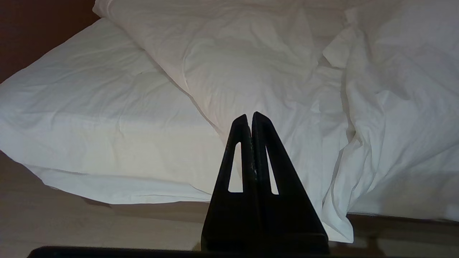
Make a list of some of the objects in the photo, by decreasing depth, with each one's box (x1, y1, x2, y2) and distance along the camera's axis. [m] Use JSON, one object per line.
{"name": "white bed sheet", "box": [0, 19, 224, 192], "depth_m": 0.525}
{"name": "white duvet", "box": [94, 0, 459, 241], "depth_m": 0.464}

